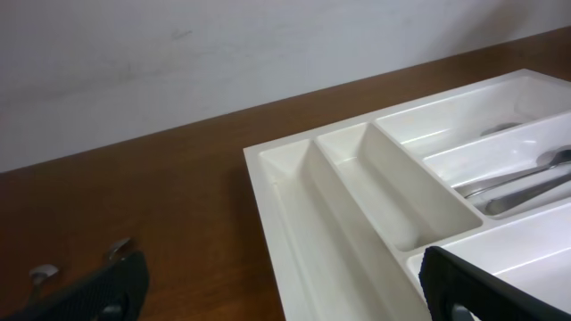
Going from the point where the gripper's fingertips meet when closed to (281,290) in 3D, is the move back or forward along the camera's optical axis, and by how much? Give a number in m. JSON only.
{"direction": "forward", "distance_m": 0.117}

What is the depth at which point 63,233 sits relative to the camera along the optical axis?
1.254 ft

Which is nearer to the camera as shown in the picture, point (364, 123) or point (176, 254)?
point (176, 254)

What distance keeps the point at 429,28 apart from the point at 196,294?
0.665 m

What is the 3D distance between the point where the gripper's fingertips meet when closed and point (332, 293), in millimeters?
182

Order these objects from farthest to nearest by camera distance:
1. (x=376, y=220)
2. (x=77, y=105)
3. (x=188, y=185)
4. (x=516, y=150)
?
1. (x=77, y=105)
2. (x=188, y=185)
3. (x=516, y=150)
4. (x=376, y=220)

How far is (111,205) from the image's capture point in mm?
414

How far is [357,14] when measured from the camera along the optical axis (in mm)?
572

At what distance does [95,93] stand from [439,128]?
59.2cm

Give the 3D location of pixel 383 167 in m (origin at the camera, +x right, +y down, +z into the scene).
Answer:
(0.121, 0.007, 0.363)

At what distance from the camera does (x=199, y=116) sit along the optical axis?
60.0cm

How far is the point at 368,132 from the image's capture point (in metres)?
0.385

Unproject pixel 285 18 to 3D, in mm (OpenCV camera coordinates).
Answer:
(-3, -271, 546)

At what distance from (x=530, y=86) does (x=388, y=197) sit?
0.925 ft

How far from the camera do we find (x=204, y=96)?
583mm

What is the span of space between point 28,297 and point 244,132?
356mm

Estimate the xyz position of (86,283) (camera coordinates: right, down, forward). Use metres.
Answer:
(-0.048, 0.029, 0.069)

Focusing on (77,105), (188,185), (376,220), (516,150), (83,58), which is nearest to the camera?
(376,220)

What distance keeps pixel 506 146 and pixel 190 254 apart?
1.237 feet

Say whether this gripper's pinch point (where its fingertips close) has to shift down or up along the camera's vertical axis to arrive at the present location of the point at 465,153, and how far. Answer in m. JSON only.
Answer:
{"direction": "up", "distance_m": 0.042}

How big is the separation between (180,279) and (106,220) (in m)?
0.173

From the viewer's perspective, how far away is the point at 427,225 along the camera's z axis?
28.8 centimetres

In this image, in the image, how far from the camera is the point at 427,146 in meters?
0.402

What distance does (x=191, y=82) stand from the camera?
0.563m

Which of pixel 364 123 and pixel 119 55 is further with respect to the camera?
pixel 119 55

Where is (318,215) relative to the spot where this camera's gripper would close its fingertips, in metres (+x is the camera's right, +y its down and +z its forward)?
(0.037, 0.028, 0.234)

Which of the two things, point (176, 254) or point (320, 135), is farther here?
point (320, 135)
